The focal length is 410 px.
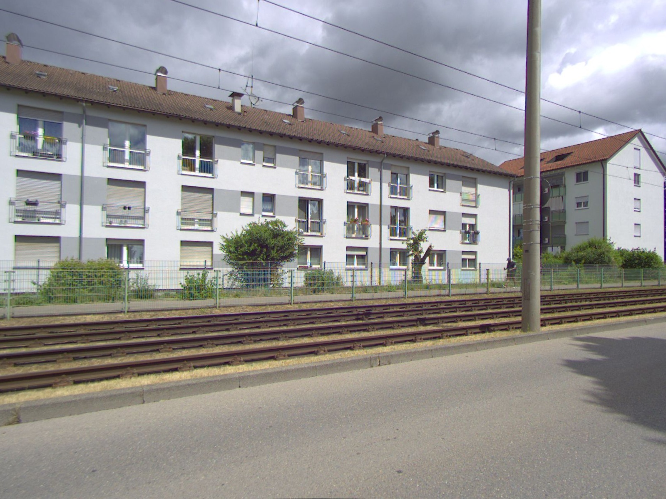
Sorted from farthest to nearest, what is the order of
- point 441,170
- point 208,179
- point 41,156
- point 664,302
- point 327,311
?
point 441,170, point 208,179, point 41,156, point 664,302, point 327,311

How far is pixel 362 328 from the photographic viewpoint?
370 inches

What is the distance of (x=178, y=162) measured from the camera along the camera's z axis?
20878 millimetres

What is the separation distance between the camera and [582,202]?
150 ft

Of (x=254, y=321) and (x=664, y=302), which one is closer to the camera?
(x=254, y=321)

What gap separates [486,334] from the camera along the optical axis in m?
7.92

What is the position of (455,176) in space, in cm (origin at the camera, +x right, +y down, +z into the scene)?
(922, -532, 3122)

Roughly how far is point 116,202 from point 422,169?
1987cm

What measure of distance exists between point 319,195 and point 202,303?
14.3m

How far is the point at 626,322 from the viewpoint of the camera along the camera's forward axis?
9.53m

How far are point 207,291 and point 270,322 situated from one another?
5.31 m

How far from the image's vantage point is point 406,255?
28.8 meters

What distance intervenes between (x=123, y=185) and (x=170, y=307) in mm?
11038

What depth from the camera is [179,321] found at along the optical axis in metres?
9.95

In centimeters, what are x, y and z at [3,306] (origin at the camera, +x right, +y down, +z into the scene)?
(-819, 136, 995)

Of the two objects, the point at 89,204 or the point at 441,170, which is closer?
the point at 89,204

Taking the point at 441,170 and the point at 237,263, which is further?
the point at 441,170

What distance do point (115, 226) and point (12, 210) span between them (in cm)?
404

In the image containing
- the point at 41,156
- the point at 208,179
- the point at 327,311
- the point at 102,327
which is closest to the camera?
the point at 102,327

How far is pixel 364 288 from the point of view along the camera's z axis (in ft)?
60.0

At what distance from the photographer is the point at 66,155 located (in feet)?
60.4

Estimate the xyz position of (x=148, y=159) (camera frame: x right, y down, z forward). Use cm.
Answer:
(-918, -432, 2017)

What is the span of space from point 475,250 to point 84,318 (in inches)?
1112
